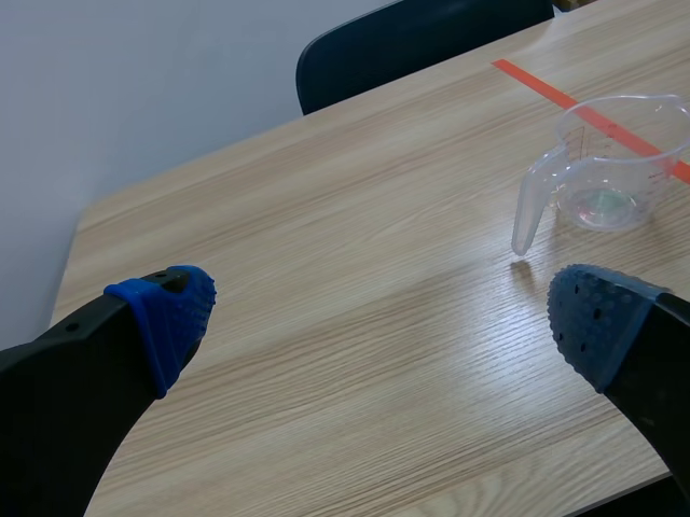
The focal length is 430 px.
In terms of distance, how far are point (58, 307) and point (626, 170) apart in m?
0.60

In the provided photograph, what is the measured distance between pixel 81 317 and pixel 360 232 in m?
0.39

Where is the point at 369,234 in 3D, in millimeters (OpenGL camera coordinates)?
(22, 35, -452)

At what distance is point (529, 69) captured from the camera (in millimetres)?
583

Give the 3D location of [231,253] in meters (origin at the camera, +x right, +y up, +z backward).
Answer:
(-0.135, 0.016, -0.488)

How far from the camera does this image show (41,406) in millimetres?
64

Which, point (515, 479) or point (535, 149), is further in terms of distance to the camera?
point (535, 149)

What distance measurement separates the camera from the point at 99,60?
634 millimetres

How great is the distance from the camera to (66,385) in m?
0.07

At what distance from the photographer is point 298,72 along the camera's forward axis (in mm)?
666

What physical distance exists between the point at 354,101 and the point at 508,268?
0.40 meters

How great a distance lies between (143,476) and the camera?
0.34 meters

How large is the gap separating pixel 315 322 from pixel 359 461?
0.434 ft

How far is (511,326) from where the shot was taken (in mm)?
341

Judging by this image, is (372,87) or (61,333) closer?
(61,333)

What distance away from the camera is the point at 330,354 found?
36.8 centimetres

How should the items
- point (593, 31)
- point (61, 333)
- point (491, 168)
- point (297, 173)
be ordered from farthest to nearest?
point (593, 31), point (297, 173), point (491, 168), point (61, 333)

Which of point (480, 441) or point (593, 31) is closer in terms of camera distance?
point (480, 441)

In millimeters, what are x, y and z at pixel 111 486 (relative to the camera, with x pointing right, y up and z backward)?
(-192, -178, -339)

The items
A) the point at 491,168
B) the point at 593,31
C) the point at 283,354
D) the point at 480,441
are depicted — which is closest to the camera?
the point at 480,441

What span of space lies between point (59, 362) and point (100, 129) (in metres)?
0.72

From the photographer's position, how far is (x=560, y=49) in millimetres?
598

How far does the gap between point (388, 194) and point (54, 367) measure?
44.0 cm
